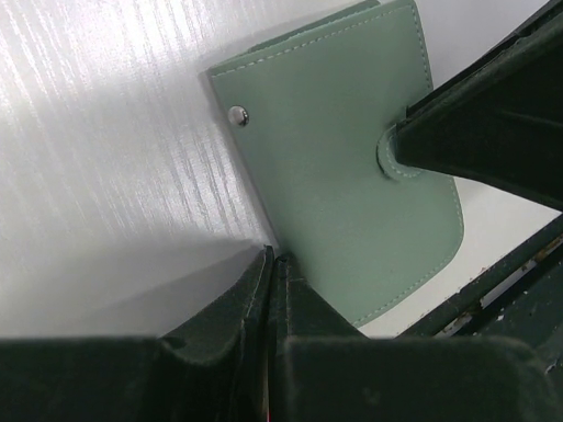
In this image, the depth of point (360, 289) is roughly 15.8 centimeters.
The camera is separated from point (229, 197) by 14.1 centimeters.
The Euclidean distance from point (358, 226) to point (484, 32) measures 11.5 centimeters.
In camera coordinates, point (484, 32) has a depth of 19.0 centimeters.
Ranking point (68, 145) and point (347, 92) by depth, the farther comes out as point (347, 92).
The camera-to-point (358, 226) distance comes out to 15.2 centimeters.
